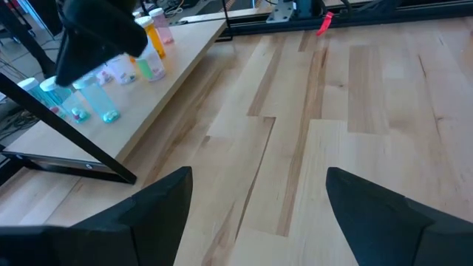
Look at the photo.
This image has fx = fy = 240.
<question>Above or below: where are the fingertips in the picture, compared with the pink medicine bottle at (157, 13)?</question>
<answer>below</answer>
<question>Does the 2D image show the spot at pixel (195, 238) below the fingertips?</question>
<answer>yes</answer>
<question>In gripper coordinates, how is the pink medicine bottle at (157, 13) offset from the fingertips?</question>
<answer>left: 16.4 cm, up: 11.7 cm, forward: 39.7 cm</answer>
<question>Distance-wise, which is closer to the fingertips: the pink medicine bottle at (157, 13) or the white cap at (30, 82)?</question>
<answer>the white cap</answer>
